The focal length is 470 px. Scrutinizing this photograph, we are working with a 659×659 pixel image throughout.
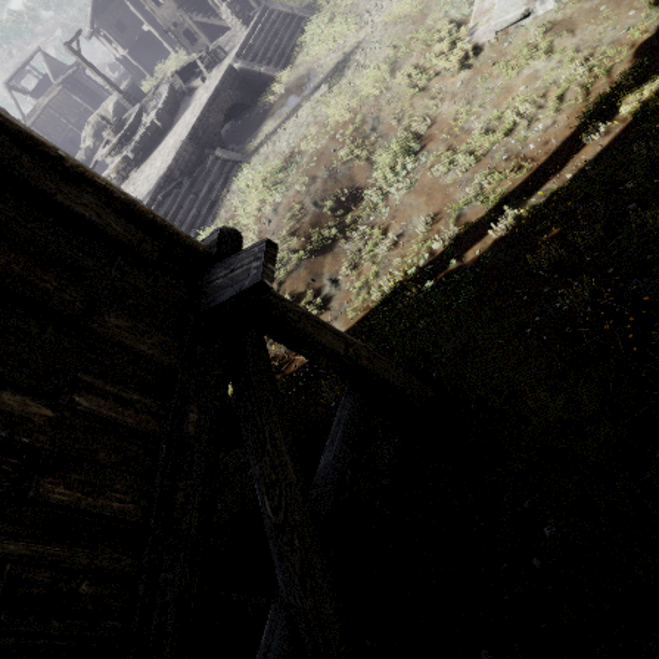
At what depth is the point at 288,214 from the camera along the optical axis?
1135cm

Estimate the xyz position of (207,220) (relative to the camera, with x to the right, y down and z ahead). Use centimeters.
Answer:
(-395, -356, 1454)

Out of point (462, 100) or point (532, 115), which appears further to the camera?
point (462, 100)

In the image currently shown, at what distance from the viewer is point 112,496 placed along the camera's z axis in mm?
2468

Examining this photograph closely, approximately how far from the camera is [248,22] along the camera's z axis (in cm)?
1812

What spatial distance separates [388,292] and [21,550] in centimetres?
710

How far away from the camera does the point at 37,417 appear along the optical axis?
2287mm

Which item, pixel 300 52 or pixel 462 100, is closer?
pixel 462 100

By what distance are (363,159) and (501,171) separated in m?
4.17

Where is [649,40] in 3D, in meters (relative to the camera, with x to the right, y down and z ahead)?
(4.72, -4.32, 6.99)

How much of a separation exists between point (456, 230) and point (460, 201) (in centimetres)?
59

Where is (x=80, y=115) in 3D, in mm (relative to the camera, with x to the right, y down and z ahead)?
(-22828, -19666, 39286)

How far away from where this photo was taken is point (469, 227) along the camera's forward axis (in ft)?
26.3

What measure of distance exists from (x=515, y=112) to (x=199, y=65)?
47.1 ft

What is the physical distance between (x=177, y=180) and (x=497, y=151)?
1058 cm

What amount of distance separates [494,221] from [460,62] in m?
5.13

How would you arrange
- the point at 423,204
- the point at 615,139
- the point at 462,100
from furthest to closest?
the point at 462,100
the point at 423,204
the point at 615,139

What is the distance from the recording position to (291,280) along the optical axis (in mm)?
10248

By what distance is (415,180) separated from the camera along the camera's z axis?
996cm

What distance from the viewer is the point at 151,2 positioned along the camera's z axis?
84.7ft

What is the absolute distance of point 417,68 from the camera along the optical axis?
11013 millimetres

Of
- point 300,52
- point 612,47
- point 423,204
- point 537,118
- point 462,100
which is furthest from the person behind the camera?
point 300,52

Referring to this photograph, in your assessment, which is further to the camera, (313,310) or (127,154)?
(127,154)
